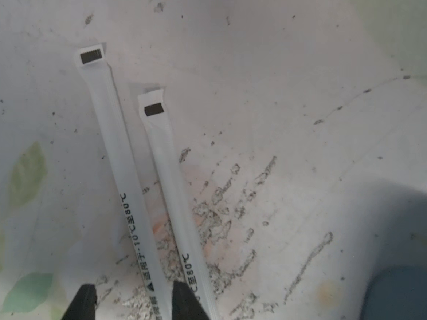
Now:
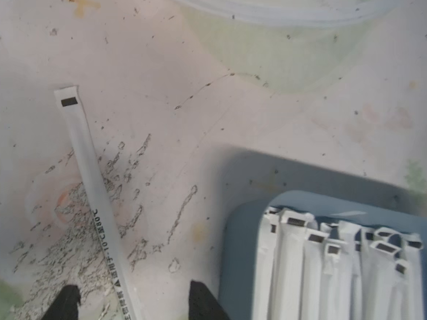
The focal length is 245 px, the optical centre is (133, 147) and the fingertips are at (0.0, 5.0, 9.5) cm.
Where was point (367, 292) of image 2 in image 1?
out of view
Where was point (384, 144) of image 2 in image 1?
out of view
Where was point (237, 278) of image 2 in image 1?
out of view
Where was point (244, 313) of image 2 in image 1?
out of view
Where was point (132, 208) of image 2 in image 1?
[242, 252]
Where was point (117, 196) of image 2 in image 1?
[224, 234]
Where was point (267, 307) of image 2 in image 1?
out of view
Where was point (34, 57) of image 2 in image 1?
[133, 42]
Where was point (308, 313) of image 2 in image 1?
out of view
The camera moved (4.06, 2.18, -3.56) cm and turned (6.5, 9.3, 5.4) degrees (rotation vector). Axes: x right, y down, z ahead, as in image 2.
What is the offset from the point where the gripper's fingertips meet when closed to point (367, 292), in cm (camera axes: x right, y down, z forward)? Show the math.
Same point in image 1: out of view, so can't triangulate
Depth ≈ 17.3 cm
Right of the camera ≈ 16.7 cm
Down from the camera ≈ 9.5 cm
From the fingertips = (right, down, depth) − fingertips = (16.7, 9.5, 17.3) − (0.0, 5.0, 9.5) = (16.7, 4.5, 7.8) cm
If I closed now, would that point be between the fingertips? no
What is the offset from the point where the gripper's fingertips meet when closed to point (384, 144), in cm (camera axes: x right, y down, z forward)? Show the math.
Same point in image 1: out of view, so can't triangulate
Depth ≈ 20.8 cm
Right of the camera = (x − centre x) × depth / focal length = (384 − 133) × 20.8 / 245 = 21.3 cm
Down from the camera = (y − centre y) × depth / focal length = (144 − 147) × 20.8 / 245 = -0.3 cm
From the fingertips = (right, down, depth) − fingertips = (21.3, -0.3, 20.8) − (0.0, 5.0, 9.5) = (21.3, -5.3, 11.3) cm
If I closed now, would that point be between the fingertips? no
